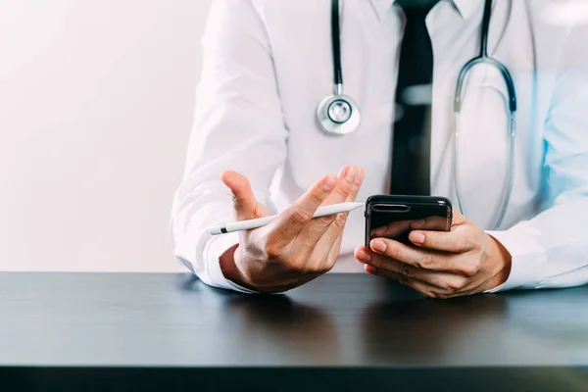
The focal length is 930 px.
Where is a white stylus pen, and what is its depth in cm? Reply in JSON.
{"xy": [269, 220], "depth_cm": 77.5}
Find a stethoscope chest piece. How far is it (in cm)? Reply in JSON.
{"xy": [338, 115], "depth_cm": 113.2}
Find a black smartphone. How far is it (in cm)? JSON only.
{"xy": [406, 216], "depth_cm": 78.3}
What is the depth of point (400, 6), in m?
1.137
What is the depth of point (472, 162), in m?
1.120
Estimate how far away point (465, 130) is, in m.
1.122
